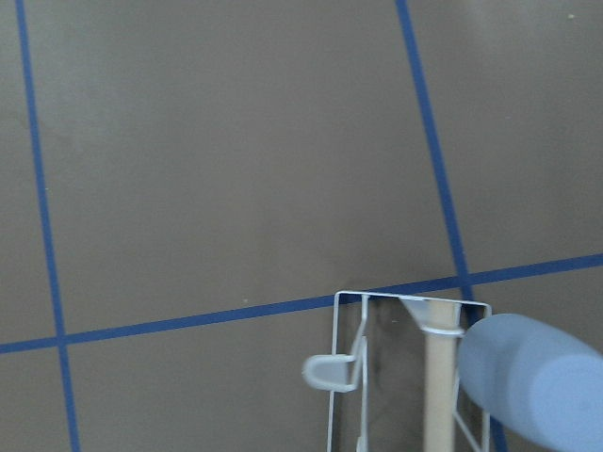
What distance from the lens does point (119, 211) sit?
17.60 inches

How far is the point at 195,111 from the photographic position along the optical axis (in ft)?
1.443

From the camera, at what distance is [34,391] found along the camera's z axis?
455 mm

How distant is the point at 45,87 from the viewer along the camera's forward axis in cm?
46.9

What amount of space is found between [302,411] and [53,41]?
0.464 m

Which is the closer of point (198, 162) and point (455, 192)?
point (455, 192)

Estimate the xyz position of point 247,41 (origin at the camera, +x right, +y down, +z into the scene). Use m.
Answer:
(-0.054, -0.185, 0.435)

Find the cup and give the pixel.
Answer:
(532,385)

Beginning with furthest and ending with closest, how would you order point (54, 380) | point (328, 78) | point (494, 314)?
point (54, 380) → point (328, 78) → point (494, 314)

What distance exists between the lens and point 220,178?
43.2cm

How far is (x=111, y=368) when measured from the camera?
44.1cm

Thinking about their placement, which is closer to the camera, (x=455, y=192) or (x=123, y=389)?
(x=455, y=192)

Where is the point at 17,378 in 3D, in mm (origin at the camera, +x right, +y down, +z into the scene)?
(-299, 159, 459)

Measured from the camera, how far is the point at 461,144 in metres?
0.397

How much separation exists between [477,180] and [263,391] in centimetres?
27.8

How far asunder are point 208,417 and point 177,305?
0.112 m

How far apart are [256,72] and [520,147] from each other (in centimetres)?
25.6

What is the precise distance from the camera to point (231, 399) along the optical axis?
1.376 feet
